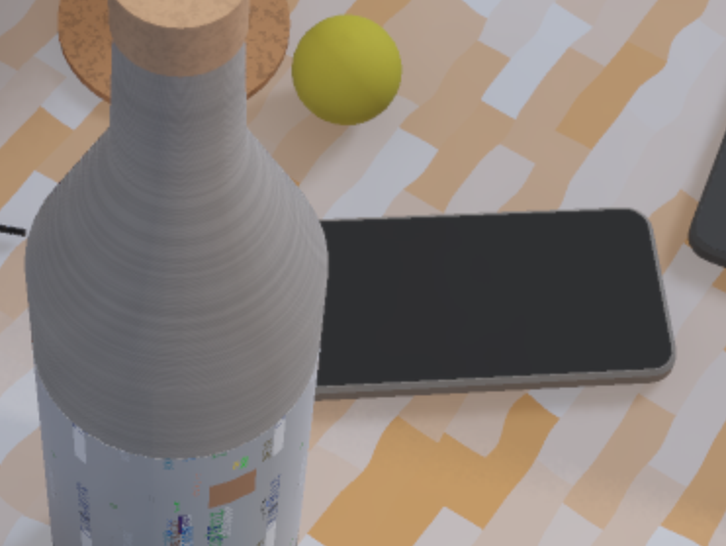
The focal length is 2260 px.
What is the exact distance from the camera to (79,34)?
0.832 meters

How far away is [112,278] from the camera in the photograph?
53.7cm

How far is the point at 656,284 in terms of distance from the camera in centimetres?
78.8

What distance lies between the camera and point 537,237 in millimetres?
795

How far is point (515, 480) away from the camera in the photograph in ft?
2.474

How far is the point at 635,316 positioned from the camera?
781 mm

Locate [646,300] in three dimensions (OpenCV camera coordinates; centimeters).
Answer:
(9.9, 1.0, 78.5)

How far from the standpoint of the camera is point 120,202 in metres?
0.525

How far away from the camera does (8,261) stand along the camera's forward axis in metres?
0.785

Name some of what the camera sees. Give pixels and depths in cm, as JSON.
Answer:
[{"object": "ball", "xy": [347, 69], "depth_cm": 79.3}]
